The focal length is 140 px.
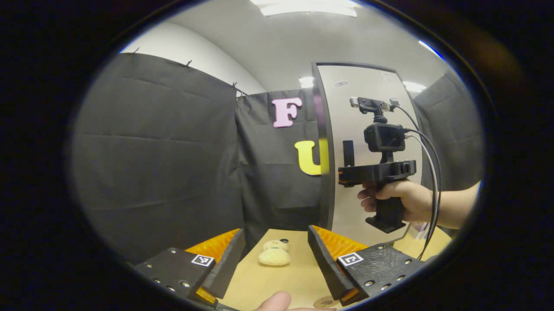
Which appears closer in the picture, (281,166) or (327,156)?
(327,156)

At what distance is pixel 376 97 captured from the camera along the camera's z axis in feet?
1.139

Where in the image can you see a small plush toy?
(274, 252)

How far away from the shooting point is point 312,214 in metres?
1.150

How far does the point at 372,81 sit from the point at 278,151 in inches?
39.91

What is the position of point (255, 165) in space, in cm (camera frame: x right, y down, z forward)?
(-19.3, 8.0, 126.5)

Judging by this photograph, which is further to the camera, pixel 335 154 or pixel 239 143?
pixel 239 143

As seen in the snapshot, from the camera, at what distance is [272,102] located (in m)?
1.340

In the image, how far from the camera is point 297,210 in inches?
46.25

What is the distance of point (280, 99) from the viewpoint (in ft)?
4.377

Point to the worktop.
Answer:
(277, 280)

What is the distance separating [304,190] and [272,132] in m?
0.665

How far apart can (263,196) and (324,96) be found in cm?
108.6

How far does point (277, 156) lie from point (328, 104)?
35.14 inches

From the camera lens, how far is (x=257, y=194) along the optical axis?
1246mm

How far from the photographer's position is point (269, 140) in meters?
1.290

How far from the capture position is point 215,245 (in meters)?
0.090

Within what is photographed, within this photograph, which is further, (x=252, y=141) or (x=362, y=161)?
(x=252, y=141)

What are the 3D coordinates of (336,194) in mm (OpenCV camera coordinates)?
(195, 135, 405)
